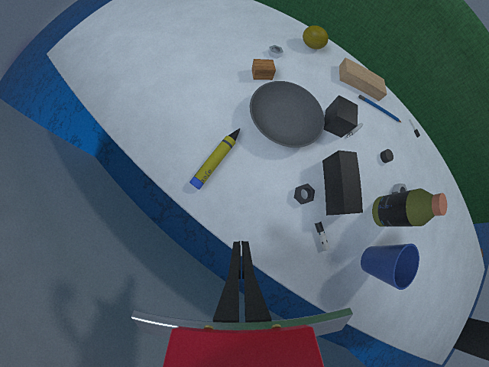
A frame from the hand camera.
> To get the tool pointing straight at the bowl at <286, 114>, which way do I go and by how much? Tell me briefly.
Move 7.5 cm right and 11.1 cm up.
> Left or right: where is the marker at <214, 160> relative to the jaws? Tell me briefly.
Left, as far as I can tell.
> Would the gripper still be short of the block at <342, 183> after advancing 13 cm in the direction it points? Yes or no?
No
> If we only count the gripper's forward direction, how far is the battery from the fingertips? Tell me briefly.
7.5 cm ahead.
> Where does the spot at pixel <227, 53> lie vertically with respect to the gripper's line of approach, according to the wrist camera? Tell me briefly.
Moving 23.5 cm up aligns it.
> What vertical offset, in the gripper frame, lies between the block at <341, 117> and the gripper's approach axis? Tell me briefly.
Target offset 11.3 cm up.
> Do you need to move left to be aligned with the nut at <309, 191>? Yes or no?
No
